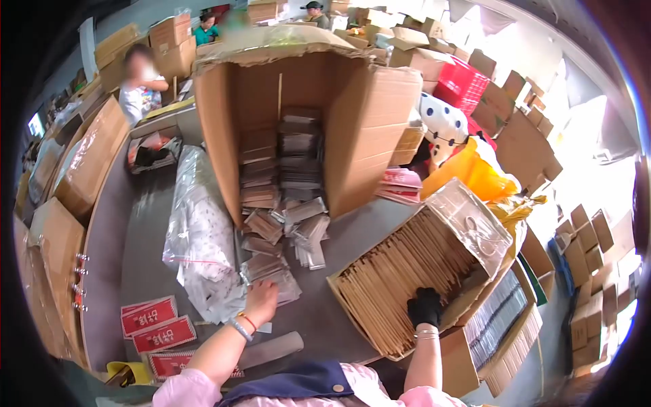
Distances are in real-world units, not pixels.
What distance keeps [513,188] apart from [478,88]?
5.394 ft

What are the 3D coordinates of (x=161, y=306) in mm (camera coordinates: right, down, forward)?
(-573, 328, 459)

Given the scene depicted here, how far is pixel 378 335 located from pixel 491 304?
0.574 m

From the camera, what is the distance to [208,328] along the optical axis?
0.430 m

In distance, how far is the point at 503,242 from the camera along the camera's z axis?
1.472ft

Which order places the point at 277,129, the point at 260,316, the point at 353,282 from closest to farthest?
1. the point at 260,316
2. the point at 353,282
3. the point at 277,129

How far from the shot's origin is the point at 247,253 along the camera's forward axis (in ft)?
1.858

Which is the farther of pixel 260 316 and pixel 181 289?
pixel 181 289

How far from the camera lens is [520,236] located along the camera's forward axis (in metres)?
0.591

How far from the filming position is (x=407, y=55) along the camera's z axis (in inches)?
53.79

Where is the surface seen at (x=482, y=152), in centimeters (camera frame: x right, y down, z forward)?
(53.0, -20.0, 57.6)

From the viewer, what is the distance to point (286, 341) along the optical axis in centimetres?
45.2

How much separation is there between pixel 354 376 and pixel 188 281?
461 millimetres

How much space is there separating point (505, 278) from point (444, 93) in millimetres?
1837

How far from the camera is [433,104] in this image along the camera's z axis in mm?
1118

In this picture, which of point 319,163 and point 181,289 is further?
point 319,163

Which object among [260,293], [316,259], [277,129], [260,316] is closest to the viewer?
[260,316]

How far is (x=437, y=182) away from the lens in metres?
0.850

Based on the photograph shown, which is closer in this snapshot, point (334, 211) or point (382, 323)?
point (382, 323)

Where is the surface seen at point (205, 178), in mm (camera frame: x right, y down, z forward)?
(-355, -85, 503)

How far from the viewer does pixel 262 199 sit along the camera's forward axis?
24.62 inches

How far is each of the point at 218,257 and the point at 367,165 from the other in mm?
429

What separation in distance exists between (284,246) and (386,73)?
509 millimetres
